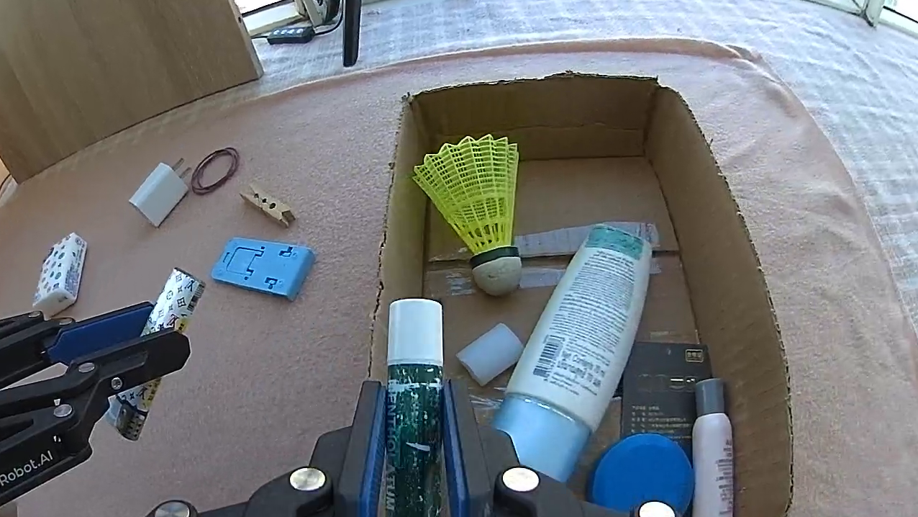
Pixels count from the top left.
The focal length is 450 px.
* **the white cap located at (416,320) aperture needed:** 1.5 centimetres
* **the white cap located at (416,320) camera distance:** 12.4 centimetres
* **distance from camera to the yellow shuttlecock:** 22.8 centimetres
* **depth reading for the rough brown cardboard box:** 27.1 centimetres
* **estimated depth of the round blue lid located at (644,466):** 16.3 centimetres
